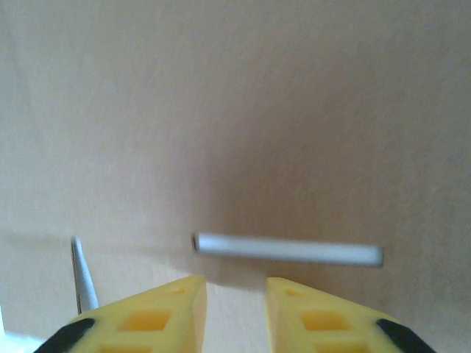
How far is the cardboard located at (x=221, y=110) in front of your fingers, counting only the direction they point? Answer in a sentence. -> Measured along the approach axis, the fingertips are short of the cardboard located at (x=221, y=110) by 1.3 cm.
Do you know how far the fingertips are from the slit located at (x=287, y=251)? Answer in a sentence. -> The Euclidean distance from the gripper fingertips to the slit located at (x=287, y=251) is 2.1 cm.
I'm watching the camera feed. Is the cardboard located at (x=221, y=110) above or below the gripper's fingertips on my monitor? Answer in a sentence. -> In the image, the cardboard located at (x=221, y=110) is above the gripper's fingertips.
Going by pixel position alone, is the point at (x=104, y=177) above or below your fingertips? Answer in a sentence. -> In the photo, the point at (x=104, y=177) is above the fingertips.
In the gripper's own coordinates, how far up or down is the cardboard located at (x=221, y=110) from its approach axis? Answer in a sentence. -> The up/down offset of the cardboard located at (x=221, y=110) from the tool axis, in gripper coordinates, is 5.5 cm up.
